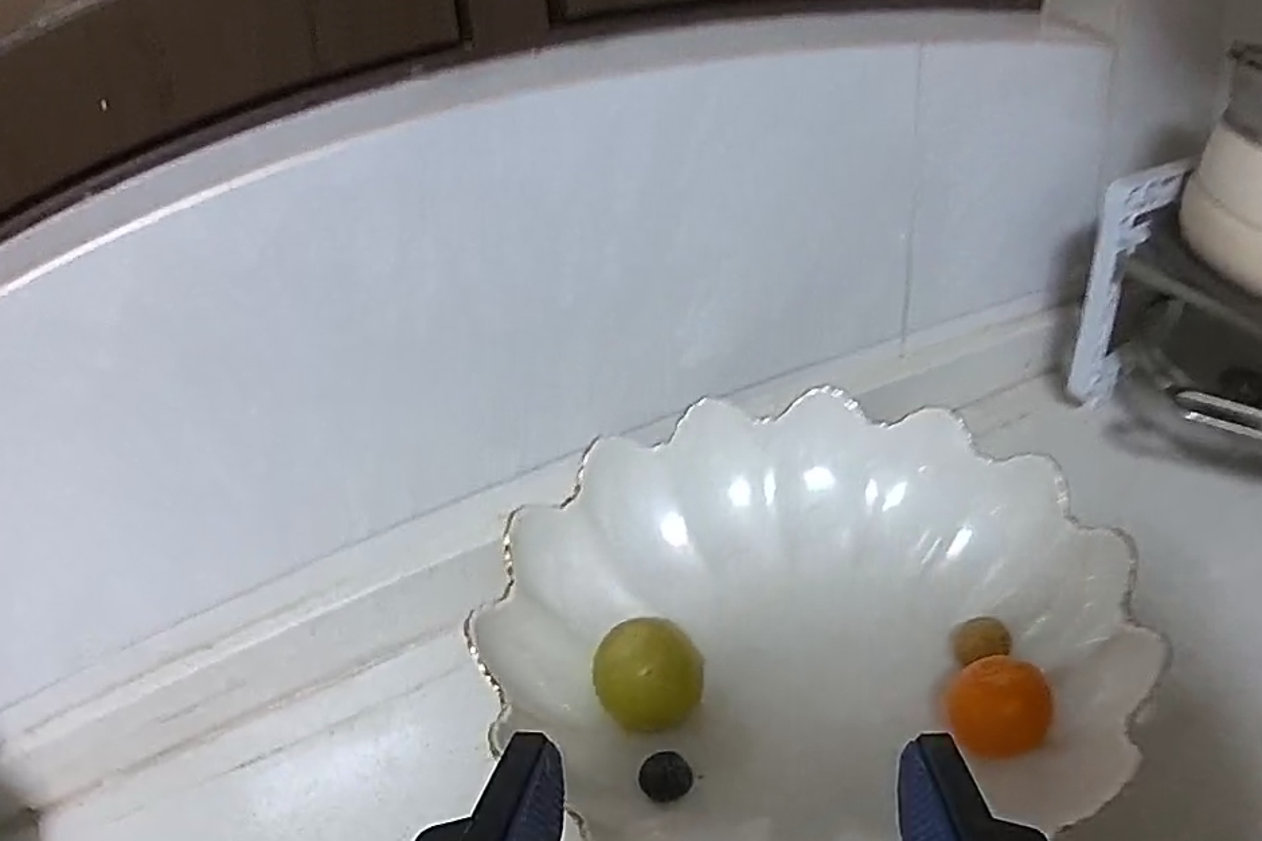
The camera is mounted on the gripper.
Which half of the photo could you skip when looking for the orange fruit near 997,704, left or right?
left
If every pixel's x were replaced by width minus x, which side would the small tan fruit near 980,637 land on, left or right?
left
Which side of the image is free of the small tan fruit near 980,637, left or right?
left
